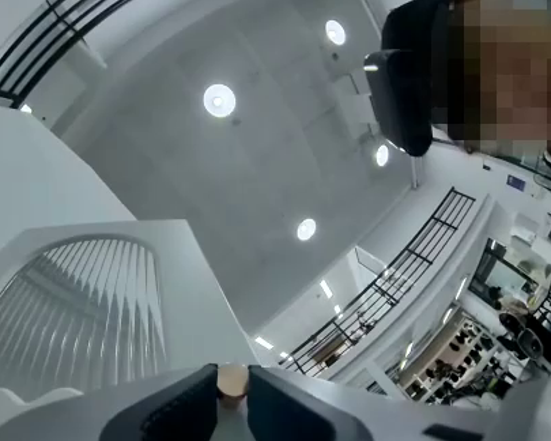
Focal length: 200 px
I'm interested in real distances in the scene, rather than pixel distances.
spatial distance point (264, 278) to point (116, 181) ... 4.635 m
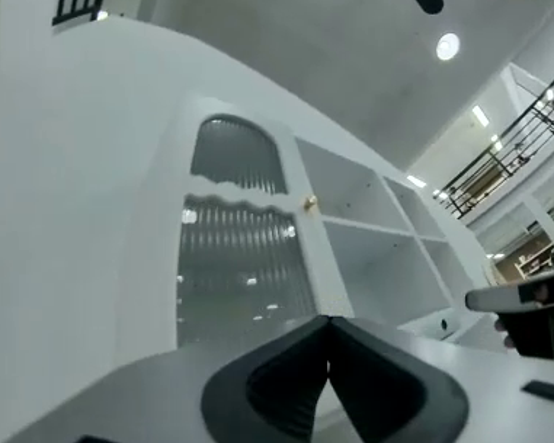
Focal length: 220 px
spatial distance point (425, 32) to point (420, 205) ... 5.063 m
